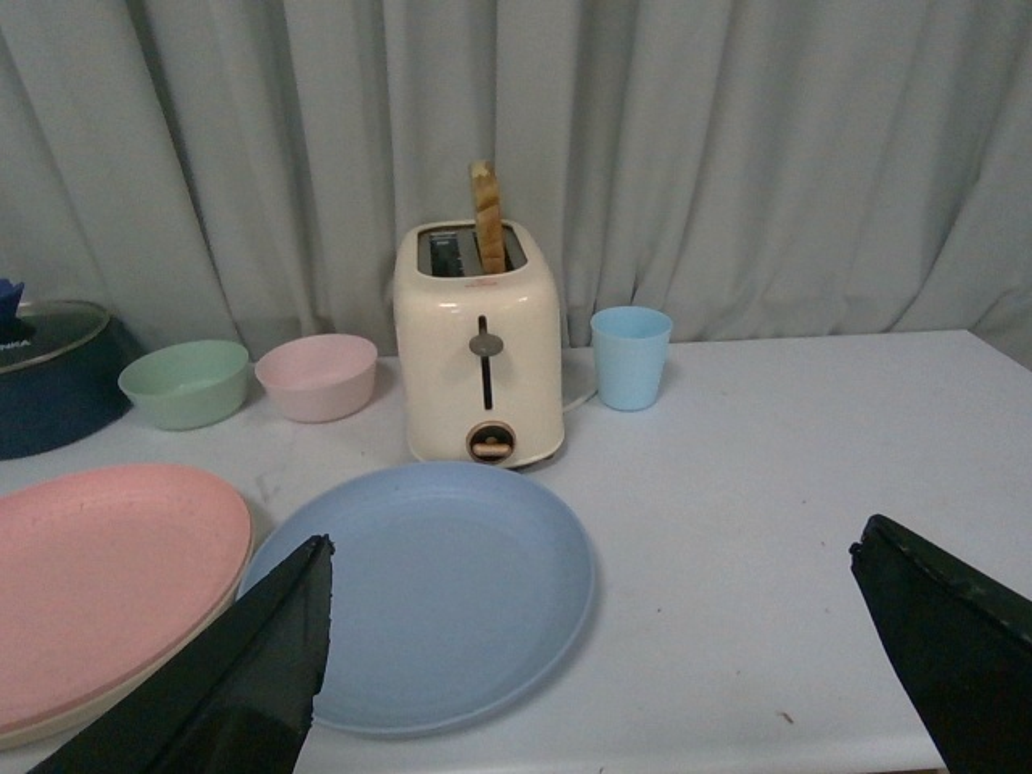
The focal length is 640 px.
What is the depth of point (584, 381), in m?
0.685
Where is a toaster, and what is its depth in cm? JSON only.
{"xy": [478, 331], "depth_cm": 47.6}
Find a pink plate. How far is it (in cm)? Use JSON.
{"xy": [123, 557], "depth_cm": 46.5}
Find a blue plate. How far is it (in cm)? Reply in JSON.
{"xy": [463, 565], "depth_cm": 45.2}
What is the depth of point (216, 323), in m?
0.694
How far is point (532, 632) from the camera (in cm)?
39.8
